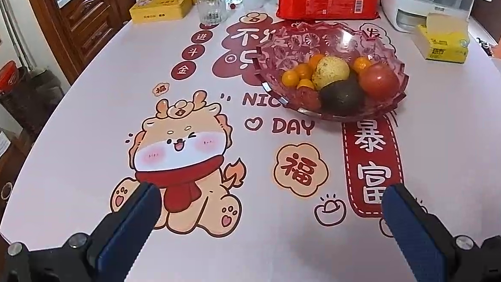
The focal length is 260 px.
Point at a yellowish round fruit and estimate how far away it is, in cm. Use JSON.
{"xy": [330, 71], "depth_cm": 42.6}
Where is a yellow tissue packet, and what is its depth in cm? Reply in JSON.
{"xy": [443, 43], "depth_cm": 53.2}
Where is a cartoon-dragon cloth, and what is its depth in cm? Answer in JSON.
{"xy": [463, 146], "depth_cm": 39.4}
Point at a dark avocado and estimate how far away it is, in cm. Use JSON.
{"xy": [342, 95], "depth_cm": 38.1}
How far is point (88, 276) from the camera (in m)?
0.05
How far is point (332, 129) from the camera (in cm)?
43.2
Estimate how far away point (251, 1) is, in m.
0.72
